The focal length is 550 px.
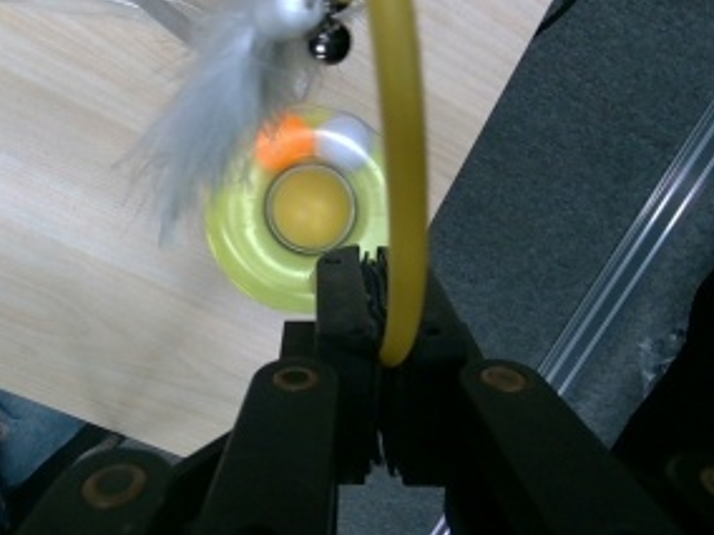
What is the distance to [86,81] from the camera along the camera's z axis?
0.300 metres

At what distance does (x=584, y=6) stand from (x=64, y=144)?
979mm

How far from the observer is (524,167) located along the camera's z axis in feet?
3.464

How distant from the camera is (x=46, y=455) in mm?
409

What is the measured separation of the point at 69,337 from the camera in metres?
0.336

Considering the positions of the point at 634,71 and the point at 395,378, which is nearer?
the point at 395,378

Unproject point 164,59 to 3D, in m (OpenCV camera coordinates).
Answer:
(-0.110, -0.120, 0.304)

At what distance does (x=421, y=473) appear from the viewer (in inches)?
3.33

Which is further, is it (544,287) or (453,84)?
(544,287)

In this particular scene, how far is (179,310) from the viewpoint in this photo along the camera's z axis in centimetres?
34.4

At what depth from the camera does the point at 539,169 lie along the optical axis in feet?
3.484

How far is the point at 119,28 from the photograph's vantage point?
0.296 meters

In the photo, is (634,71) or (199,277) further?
(634,71)

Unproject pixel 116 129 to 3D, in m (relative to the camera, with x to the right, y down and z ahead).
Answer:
(-0.141, -0.081, 0.309)

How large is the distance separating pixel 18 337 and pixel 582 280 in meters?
1.045

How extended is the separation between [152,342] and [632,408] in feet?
3.852

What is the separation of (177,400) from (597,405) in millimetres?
1084
